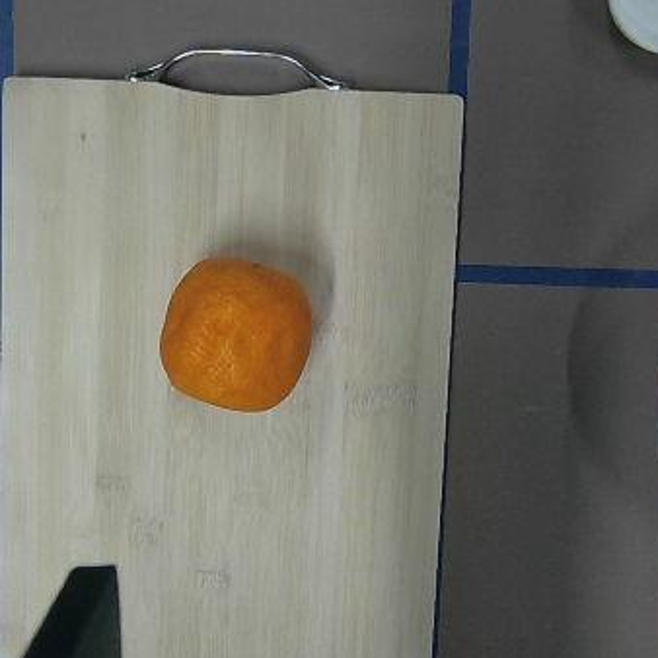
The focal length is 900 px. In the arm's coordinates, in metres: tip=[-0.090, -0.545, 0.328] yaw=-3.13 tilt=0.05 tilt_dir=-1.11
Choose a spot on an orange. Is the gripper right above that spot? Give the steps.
Orange: at (238, 333)
Where the gripper would land: (357, 328)
Error right in the picture ≈ -0.056 m
Error up in the picture ≈ 0.009 m
Picture right, in the arm's axes = (cos(yaw), sin(yaw)) = (cos(-3.13), sin(-3.13)) = (-1.000, -0.012)
Picture up, in the arm's axes = (-sin(yaw), cos(yaw)) = (0.012, -1.000)
Move = error right · picture right + error up · picture up = -0.056 · (-1.000, -0.012) + 0.009 · (0.012, -1.000) = (0.056, -0.008) m
Target = tip + move = (-0.090, -0.545) + (0.056, -0.008) = (-0.034, -0.553) m
Distance to move = √(0.056² + (-0.008)²) = 0.057 m
Lined up (within 0.02 m)? 0.057 ≥ 0.02, so no
